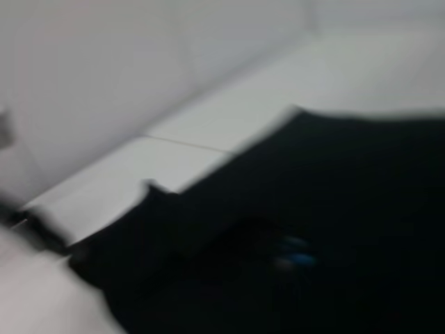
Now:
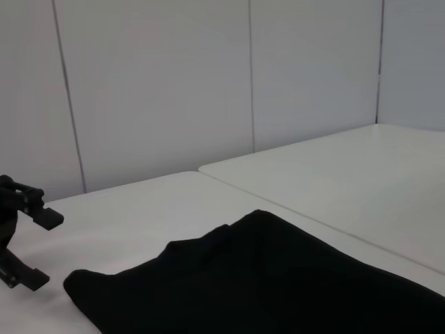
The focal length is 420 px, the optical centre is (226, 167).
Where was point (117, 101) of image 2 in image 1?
[23, 100]
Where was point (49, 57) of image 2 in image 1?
out of view
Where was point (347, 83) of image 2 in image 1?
out of view
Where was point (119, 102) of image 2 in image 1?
[25, 101]
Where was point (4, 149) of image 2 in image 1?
out of view
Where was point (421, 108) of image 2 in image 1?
out of view
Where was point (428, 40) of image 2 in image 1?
out of view
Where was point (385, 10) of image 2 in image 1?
out of view
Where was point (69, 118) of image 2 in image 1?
out of view
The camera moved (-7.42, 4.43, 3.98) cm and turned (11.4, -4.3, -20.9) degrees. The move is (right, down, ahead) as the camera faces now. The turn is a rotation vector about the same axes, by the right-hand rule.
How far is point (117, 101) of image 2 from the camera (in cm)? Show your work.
In image 1: (23, 100)
Lens distortion: small
Without the rotation = (23, 100) rotated by (-11.4, 4.3, 20.9) degrees = (85, 125)
Shift in x = 85 − 117 = -32 px
Pixels from centre = 85 − 226 = -141 px
Depth = (focal length × move right − pixels from centre × move ahead) ÷ shift = (420 × (-7.42) − (-141) × 3.98) ÷ (-32) = (-3116.4 − (-561.18)) ÷ (-32) = -2555.22 ÷ (-32) = 79.9 cm
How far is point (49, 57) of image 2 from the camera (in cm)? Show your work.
In image 1: out of view, so can't triangulate
Depth by eye ≈ 73.0 cm
